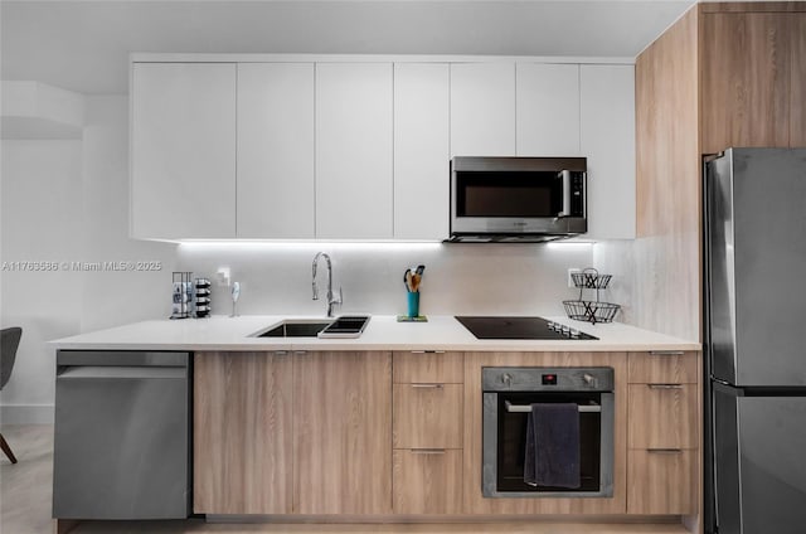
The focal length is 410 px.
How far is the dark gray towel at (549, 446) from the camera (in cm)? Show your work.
Opposite edges: (552, 403), (552, 488)
Real span: about 36.8 cm
Span in the image = 488 - 403 = 85 px
Depth = focal length * real span / span in the image = 410 * 36.8 / 85 = 177.5 cm
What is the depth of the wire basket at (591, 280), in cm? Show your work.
Opposite edges: (569, 275), (612, 278)
Real span: about 26.5 cm
Span in the image = sqrt((612 - 569)^2 + (278 - 275)^2) = 43 px
Depth = focal length * real span / span in the image = 410 * 26.5 / 43 = 252.7 cm
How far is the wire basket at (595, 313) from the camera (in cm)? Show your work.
Opposite edges: (563, 306), (620, 309)
Real span: about 34.2 cm
Span in the image = sqrt((620 - 563)^2 + (309 - 306)^2) = 57 px
Depth = focal length * real span / span in the image = 410 * 34.2 / 57 = 246.0 cm
